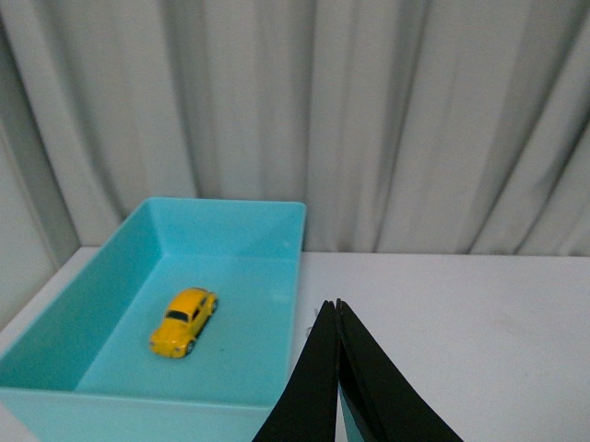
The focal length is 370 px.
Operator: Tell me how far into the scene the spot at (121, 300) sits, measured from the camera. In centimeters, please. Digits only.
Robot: 47.6
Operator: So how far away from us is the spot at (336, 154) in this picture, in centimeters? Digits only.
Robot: 50.5
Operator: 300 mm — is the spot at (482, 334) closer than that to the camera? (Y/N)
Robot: N.
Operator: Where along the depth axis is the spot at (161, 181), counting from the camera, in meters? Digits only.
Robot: 0.539
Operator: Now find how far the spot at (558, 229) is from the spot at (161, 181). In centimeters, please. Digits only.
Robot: 61.0
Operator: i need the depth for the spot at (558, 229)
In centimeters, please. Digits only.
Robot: 56.8
